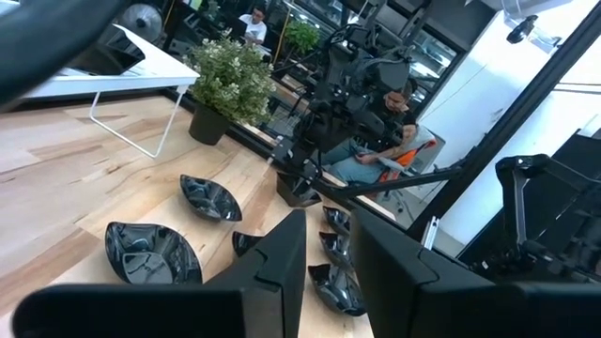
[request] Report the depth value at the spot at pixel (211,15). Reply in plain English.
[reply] Roughly 3.60 m.
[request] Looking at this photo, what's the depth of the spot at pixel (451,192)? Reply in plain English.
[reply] 0.74 m from the camera.
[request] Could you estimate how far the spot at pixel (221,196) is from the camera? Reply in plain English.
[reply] Depth: 0.46 m.
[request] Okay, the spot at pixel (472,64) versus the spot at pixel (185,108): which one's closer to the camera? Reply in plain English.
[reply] The spot at pixel (185,108) is closest.
